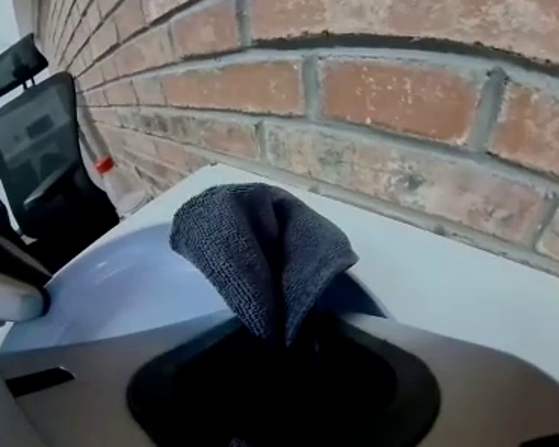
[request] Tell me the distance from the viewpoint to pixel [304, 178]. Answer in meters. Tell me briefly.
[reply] I'd estimate 0.218 meters.
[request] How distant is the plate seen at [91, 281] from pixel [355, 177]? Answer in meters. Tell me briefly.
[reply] Somewhere around 0.257 meters.
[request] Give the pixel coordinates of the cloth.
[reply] [257, 234]
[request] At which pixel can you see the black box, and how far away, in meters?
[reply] This image doesn't seem to have a black box in it.
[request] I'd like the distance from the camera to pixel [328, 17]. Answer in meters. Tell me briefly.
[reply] Its depth is about 0.109 meters.
